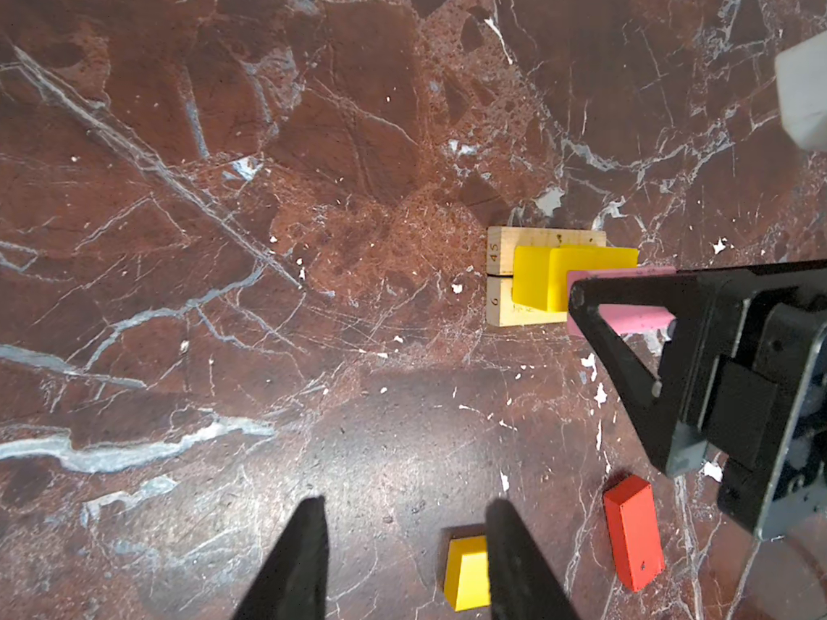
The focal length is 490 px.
how much further does the gripper need to advance to be level with the orange cube near (631, 511)
a) 147mm
b) 55mm
c) 90mm
Answer: a)
With depth held fixed, what translation aligns the gripper with the orange-yellow cube near (467, 566)?
a) left by 31mm, then up by 173mm
b) left by 31mm, then down by 173mm
c) right by 31mm, then down by 173mm
d) right by 31mm, then up by 173mm
Answer: c)
can u tell if the orange cube near (631, 511) is left or right of gripper
a) left
b) right
Answer: b)
In gripper-forward terms, how far away is the orange-yellow cube near (467, 566) from the tips?
a) 369mm
b) 104mm
c) 196mm
Answer: b)
